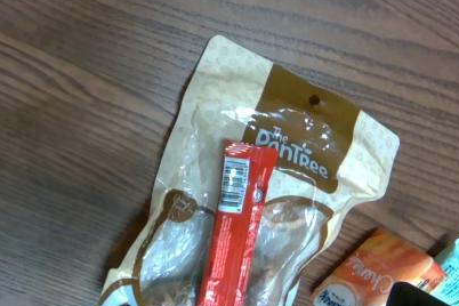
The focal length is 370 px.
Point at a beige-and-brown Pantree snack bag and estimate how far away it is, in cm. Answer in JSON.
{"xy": [251, 104], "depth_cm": 23.0}
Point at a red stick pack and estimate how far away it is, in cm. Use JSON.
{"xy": [248, 159], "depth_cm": 22.1}
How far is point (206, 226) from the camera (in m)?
0.240
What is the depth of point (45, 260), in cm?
25.2
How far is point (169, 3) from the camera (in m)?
0.228
